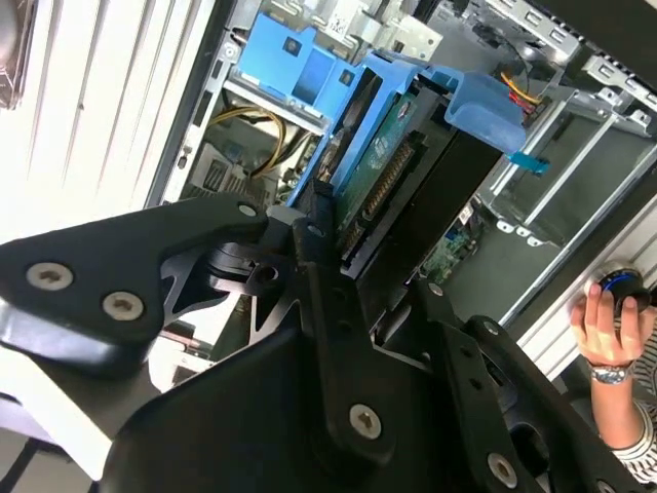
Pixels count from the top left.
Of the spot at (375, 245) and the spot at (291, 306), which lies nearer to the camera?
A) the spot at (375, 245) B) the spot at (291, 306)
B
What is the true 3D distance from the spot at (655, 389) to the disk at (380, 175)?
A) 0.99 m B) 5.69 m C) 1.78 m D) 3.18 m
A
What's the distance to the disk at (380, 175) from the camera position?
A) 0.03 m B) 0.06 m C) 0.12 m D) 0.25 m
C
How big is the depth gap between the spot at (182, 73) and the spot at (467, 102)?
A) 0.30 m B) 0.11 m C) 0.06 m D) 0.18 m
D
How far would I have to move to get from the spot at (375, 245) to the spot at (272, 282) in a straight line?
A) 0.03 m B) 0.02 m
A
